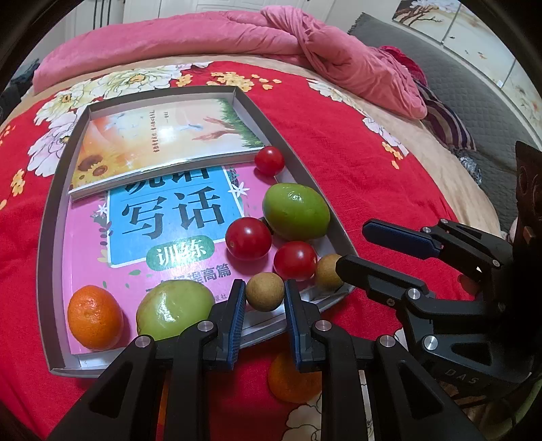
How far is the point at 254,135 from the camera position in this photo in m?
0.215

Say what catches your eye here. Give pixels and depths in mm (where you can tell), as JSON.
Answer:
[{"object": "orange", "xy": [95, 317]}, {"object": "blue book cover", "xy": [176, 217], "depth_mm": 152}]

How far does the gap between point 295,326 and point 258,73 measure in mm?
438

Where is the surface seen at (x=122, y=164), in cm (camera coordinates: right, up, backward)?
(-13.4, 6.3, -15.2)

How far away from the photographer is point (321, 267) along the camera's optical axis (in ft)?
0.454

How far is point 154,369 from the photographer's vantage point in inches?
2.19

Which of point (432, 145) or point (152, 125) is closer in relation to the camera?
point (152, 125)

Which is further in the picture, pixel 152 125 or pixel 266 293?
pixel 152 125

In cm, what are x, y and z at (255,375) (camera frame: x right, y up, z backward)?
(-0.7, -9.5, -11.5)

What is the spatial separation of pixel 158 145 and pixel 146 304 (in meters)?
0.159

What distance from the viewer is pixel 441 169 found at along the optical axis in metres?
0.412

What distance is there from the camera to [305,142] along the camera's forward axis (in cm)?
24.8

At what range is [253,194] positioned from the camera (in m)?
0.186

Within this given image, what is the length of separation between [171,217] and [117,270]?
5.9cm

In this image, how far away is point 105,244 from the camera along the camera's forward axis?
0.124 meters

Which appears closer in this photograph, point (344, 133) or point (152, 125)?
point (152, 125)

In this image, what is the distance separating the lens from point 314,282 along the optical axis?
15.0 centimetres
